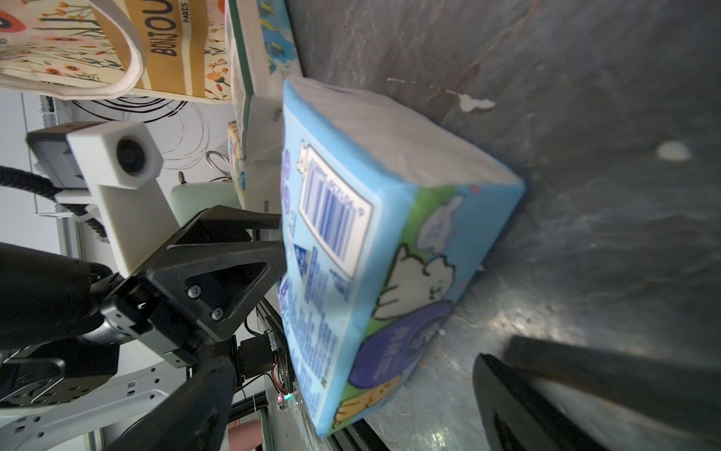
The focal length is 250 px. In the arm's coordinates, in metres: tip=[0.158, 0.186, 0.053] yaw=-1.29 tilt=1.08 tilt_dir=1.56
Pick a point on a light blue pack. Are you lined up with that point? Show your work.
Light blue pack: pixel (399, 201)
Going straight down, the gripper lands at: (354, 368)
Gap right in the picture ≈ 0.026 m
Gap up in the picture ≈ 0.062 m
Picture right, in the arm's axes = (cos(yaw), sin(yaw)) = (cos(-1.29), sin(-1.29)) = (0.277, -0.961)
Picture up, in the arm's axes = (-sin(yaw), cos(yaw)) = (0.961, 0.277)
Move = gap right · picture right + gap up · picture up = 0.026 · (0.277, -0.961) + 0.062 · (0.961, 0.277) = (0.067, -0.008) m
New position = tip + move = (0.158, 0.186) + (0.067, -0.008) = (0.225, 0.178) m
Distance to move = √(0.067² + (-0.008)²) = 0.067 m
Lined up (within 0.02 m)? 0.067 ≥ 0.02, so no
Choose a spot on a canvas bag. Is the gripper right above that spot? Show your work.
Canvas bag: pixel (71, 43)
Going straight down, the gripper lands at: (354, 368)
Gap right in the picture ≈ -0.327 m
Gap up in the picture ≈ 0.187 m
Picture right, in the arm's axes = (cos(yaw), sin(yaw)) = (cos(-1.29), sin(-1.29)) = (0.277, -0.961)
Picture up, in the arm's axes = (-sin(yaw), cos(yaw)) = (0.961, 0.277)
Move = gap right · picture right + gap up · picture up = -0.327 · (0.277, -0.961) + 0.187 · (0.961, 0.277) = (0.089, 0.366) m
New position = tip + move = (0.158, 0.186) + (0.089, 0.366) = (0.247, 0.552) m
Distance to move = √(0.089² + 0.366²) = 0.377 m
Lined up (within 0.02 m)? 0.377 ≥ 0.02, so no
